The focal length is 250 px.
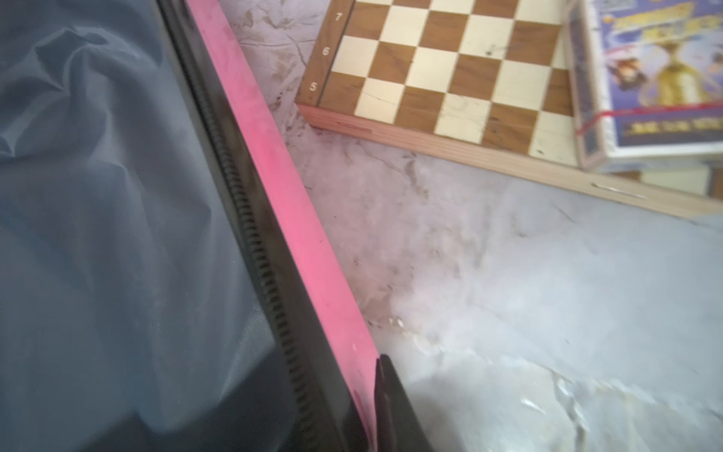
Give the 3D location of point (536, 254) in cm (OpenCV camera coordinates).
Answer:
(10.9, 1.7, 15.4)

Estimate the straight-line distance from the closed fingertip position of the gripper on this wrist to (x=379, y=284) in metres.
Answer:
0.077

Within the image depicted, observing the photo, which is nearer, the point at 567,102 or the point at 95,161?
the point at 567,102

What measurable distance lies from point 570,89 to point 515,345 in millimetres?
135

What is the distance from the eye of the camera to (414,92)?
15.2cm

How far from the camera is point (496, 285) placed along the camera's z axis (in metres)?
0.156

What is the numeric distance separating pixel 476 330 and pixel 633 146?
11.2 cm

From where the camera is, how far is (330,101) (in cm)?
16.4

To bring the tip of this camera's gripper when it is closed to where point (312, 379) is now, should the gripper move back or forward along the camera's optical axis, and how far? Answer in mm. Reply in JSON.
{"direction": "back", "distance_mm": 26}

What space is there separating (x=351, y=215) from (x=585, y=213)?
0.145 meters

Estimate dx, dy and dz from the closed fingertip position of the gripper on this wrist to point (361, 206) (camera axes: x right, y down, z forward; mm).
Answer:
(3, -63, 86)

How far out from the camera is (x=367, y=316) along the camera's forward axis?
167 mm

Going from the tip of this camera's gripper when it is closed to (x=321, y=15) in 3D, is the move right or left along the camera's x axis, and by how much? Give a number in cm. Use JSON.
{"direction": "left", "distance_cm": 3.1}

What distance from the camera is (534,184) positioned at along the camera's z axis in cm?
16.0

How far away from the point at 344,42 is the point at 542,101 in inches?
4.85

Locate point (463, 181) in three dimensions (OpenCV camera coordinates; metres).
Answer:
(0.071, -0.027, 0.169)

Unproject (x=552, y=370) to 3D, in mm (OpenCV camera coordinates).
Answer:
(110, 77, 143)

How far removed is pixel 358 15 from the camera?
16.7cm

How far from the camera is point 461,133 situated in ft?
0.471

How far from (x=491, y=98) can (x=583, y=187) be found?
0.071 meters

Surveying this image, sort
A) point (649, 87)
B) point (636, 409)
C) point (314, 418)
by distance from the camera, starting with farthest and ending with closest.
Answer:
point (636, 409) > point (649, 87) > point (314, 418)

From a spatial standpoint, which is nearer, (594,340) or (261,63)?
(594,340)

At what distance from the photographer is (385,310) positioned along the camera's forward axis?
16.6cm

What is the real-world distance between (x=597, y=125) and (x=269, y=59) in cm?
23.2

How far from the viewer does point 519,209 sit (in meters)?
0.160

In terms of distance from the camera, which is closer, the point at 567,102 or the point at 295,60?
the point at 567,102

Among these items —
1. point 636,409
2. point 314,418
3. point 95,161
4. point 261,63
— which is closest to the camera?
point 314,418
